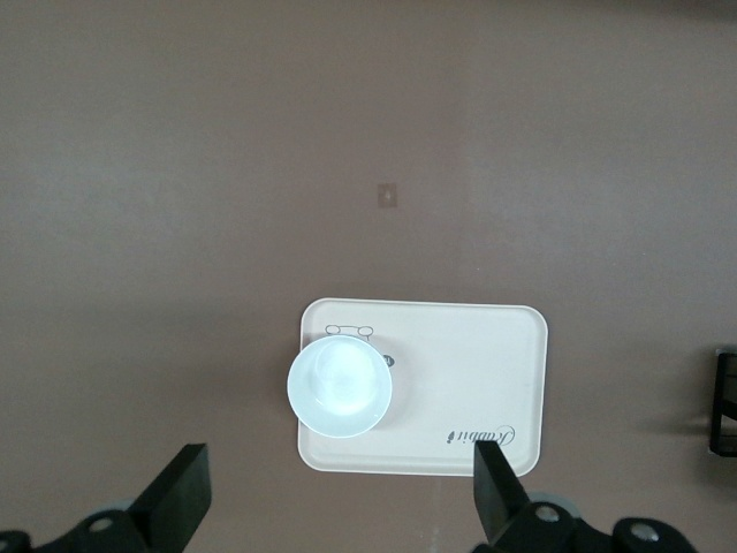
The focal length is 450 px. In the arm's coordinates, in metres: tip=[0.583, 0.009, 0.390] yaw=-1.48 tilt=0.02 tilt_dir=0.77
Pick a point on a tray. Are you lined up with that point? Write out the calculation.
Tray: at (466, 362)
Where the gripper would land: (368, 308)
Offset right in the picture ≈ 0.123 m
Offset up in the picture ≈ -0.071 m
Picture right, in the arm's axes = (cos(yaw), sin(yaw)) = (cos(-1.48), sin(-1.48)) = (0.091, -0.996)
Picture up, in the arm's axes = (-sin(yaw), cos(yaw)) = (0.996, 0.091)
Move = offset right * picture right + offset up * picture up = 0.123 * (0.091, -0.996) + (-0.071) * (0.996, 0.091) = (-0.060, -0.129) m
Target = tip + move = (0.583, 0.009) + (-0.060, -0.129) = (0.523, -0.120) m
Distance to move = sqrt((-0.060)^2 + (-0.129)^2) = 0.142 m
Lined up (within 0.02 m)? 0.142 >= 0.02, so no
